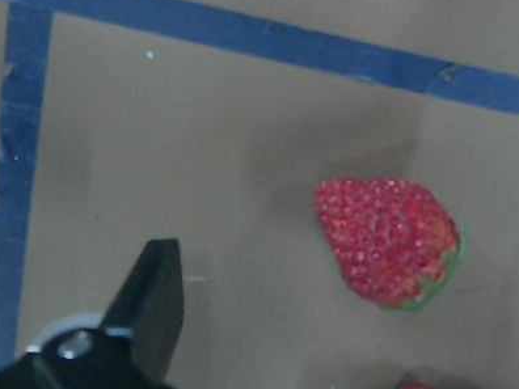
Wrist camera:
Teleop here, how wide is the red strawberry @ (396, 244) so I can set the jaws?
I'd estimate 29 millimeters.
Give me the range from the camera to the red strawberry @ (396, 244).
Roughly 145 millimeters.
